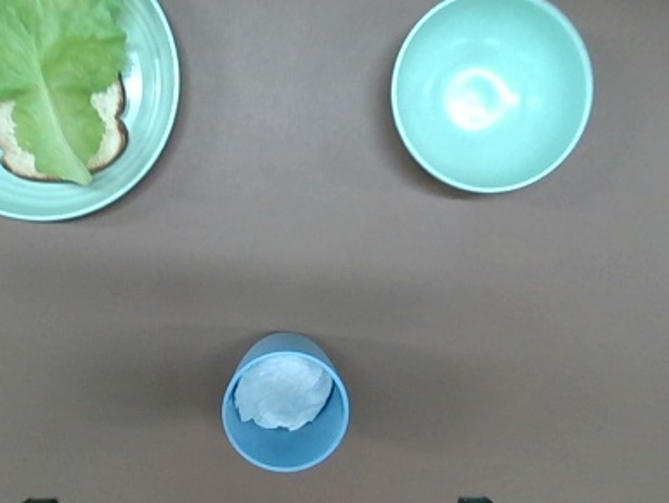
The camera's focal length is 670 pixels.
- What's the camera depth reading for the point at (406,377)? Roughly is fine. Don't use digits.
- Fifty-three centimetres
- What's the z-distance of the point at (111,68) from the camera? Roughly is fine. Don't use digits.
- Forty-seven centimetres
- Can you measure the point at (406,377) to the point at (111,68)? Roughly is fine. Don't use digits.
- Thirty-two centimetres
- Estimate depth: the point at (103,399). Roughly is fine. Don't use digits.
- Fifty-one centimetres
